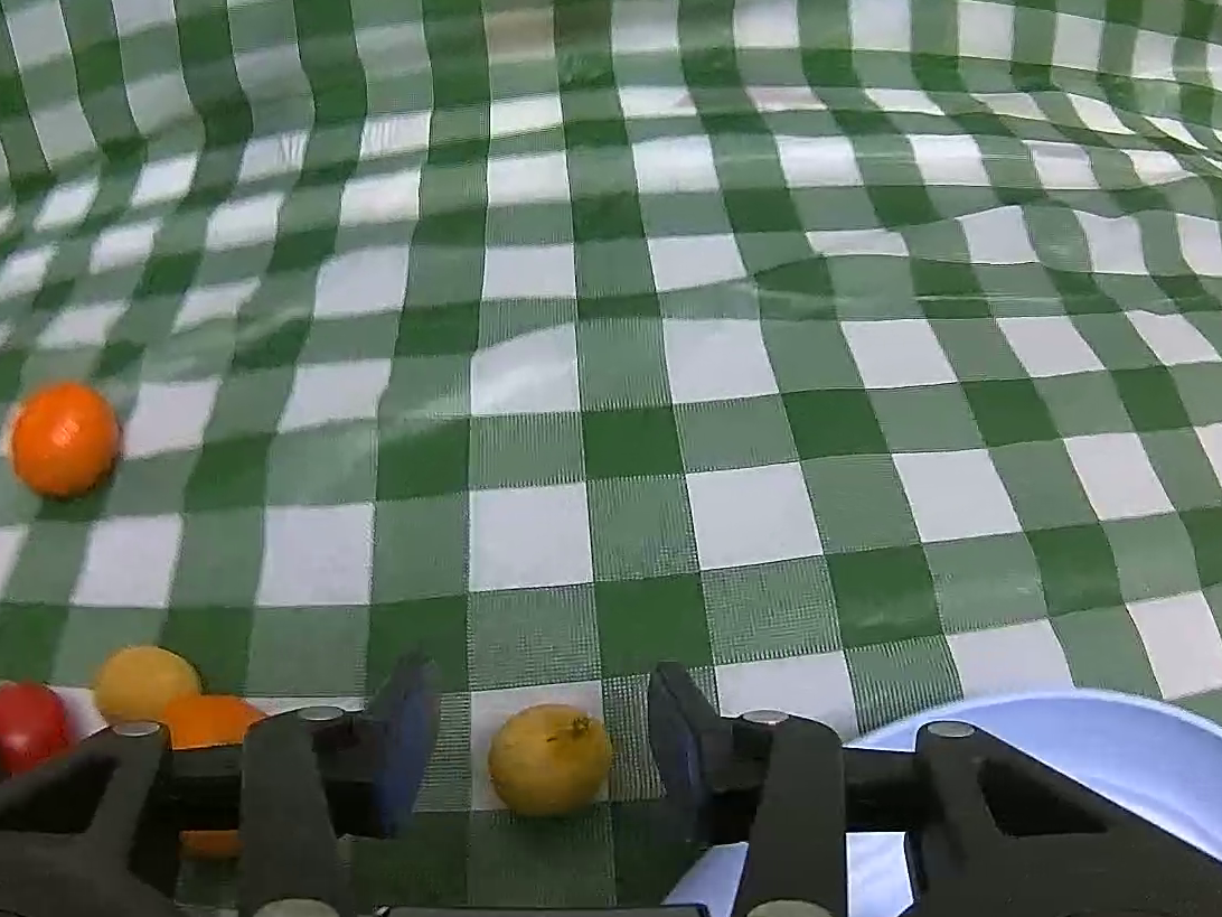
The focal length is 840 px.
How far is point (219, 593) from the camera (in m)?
0.228
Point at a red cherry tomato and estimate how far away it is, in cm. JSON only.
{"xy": [26, 719], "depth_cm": 18.0}
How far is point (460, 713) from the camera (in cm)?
20.3
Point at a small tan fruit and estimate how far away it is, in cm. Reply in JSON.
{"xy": [548, 755], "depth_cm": 17.4}
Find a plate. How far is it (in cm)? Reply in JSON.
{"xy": [1157, 759], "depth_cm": 15.0}
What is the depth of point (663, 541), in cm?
22.4
